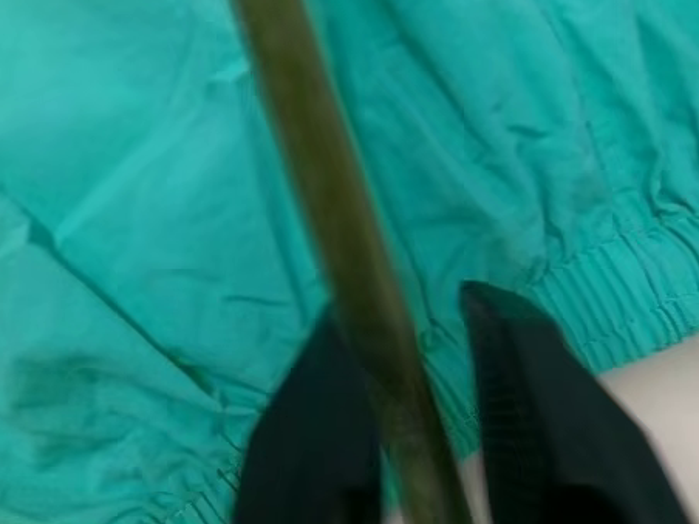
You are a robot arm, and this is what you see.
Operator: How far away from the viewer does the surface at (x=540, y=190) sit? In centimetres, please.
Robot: 10.9 centimetres
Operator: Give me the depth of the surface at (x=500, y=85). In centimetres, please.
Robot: 10.6 centimetres
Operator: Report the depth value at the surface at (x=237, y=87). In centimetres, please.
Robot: 10.4 centimetres
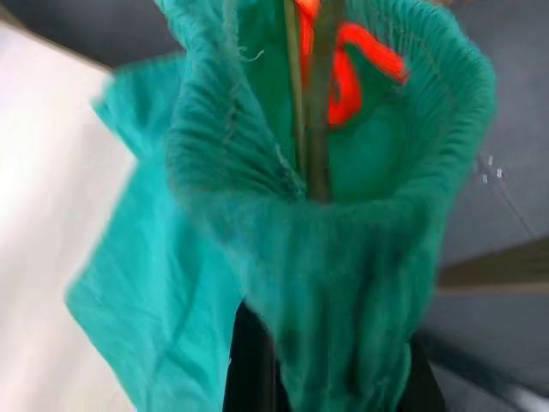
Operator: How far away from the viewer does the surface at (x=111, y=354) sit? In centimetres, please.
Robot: 22.4 centimetres
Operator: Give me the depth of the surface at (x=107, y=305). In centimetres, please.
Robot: 22.8 centimetres
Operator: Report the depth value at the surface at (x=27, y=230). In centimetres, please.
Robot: 28.5 centimetres
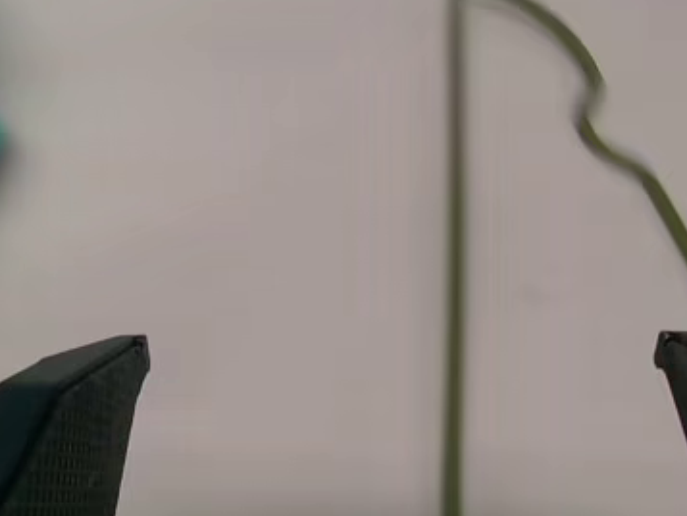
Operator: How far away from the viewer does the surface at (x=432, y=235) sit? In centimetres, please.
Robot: 21.1 centimetres
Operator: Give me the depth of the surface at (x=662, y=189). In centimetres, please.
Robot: 24.3 centimetres
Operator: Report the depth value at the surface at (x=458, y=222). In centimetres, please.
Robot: 21.6 centimetres
